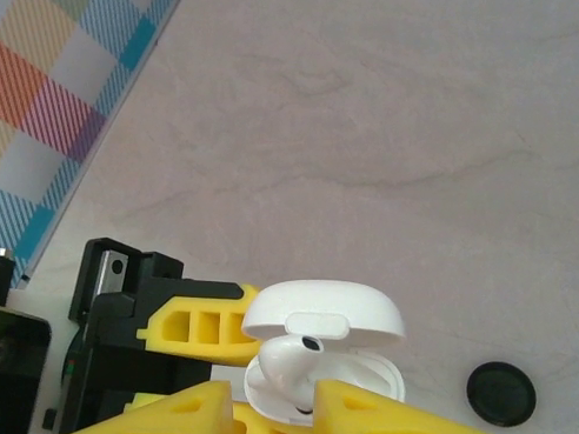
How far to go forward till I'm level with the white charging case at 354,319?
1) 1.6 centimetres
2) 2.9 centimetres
2)
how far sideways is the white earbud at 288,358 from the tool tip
right 0.5 centimetres
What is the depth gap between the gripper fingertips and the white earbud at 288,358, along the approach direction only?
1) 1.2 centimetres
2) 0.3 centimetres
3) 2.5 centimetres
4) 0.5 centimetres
3)
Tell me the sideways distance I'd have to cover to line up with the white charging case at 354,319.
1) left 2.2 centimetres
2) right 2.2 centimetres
2)
